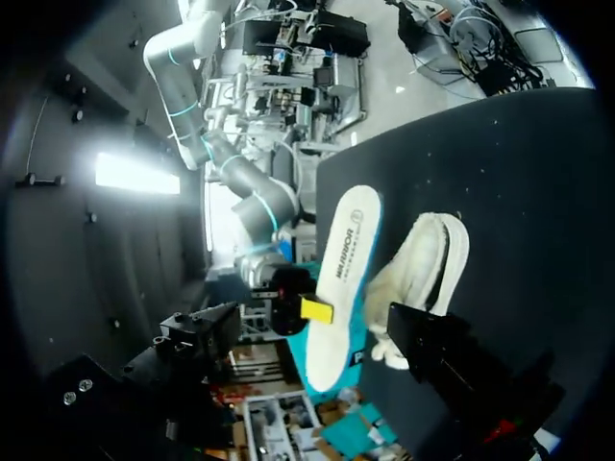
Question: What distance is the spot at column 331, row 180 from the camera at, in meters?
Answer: About 0.65 m

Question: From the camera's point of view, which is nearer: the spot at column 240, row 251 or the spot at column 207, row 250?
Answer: The spot at column 240, row 251

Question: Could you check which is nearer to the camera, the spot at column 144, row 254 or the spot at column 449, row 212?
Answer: The spot at column 449, row 212

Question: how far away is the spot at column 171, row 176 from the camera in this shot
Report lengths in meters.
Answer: About 2.53 m

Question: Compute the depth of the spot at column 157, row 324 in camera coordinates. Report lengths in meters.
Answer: About 2.85 m

